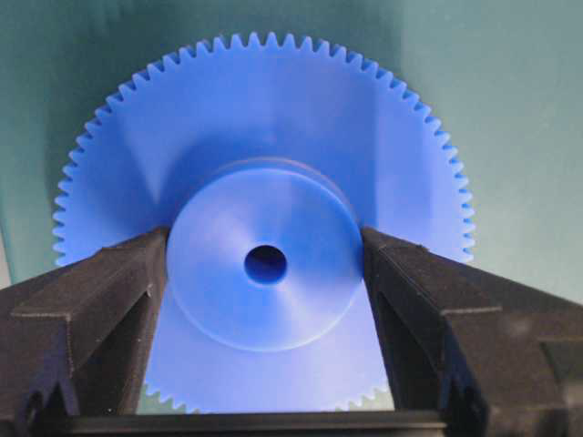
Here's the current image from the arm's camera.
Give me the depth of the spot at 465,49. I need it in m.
About 0.173 meters.
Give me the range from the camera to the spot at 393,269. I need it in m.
It's roughly 0.125 meters from the lens.
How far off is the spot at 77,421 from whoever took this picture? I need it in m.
Maybe 0.089 meters.
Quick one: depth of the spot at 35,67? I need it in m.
Approximately 0.171 meters.
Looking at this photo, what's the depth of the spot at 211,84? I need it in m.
Around 0.155 meters.
